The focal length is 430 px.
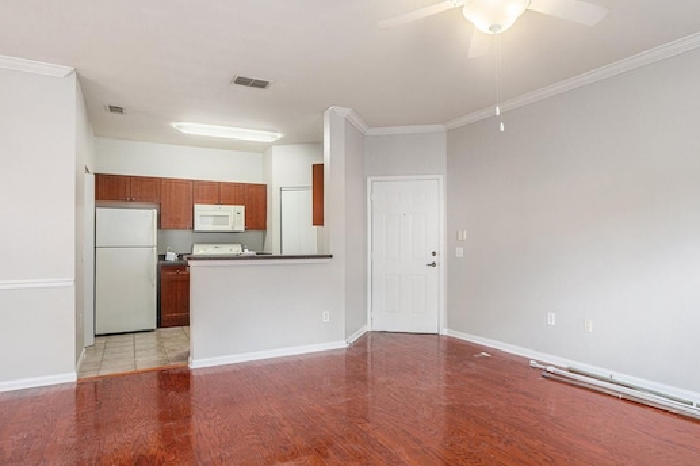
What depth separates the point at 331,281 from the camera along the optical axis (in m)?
4.70

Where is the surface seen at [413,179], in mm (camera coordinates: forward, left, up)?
(5379, -818, 679)

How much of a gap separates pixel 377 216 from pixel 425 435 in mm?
3244

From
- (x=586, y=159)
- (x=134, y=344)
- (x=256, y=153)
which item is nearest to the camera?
(x=586, y=159)

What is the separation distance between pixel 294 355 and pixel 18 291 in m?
2.36

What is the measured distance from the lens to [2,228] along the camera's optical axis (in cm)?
355

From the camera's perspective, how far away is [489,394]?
3214 mm

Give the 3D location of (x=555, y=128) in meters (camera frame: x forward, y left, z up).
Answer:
(3.96, -1.97, 1.00)

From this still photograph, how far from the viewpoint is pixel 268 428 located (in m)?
2.76

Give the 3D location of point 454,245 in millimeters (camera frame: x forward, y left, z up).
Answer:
(5152, -1287, -157)

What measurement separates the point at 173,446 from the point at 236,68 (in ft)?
9.29

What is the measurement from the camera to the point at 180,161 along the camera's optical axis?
258 inches

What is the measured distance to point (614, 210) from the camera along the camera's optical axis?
344 cm

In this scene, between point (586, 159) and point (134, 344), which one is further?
point (134, 344)

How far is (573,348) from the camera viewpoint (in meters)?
3.74

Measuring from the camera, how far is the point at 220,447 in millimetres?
2531

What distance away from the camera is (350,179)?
196 inches

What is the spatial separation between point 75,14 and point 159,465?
2761mm

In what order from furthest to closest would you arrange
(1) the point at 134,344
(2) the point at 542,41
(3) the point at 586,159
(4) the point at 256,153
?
(4) the point at 256,153 > (1) the point at 134,344 > (3) the point at 586,159 > (2) the point at 542,41

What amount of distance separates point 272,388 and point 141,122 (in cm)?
371

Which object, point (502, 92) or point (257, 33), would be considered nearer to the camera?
point (257, 33)

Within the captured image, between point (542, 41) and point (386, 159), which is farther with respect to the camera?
point (386, 159)

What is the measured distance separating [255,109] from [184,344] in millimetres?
2816
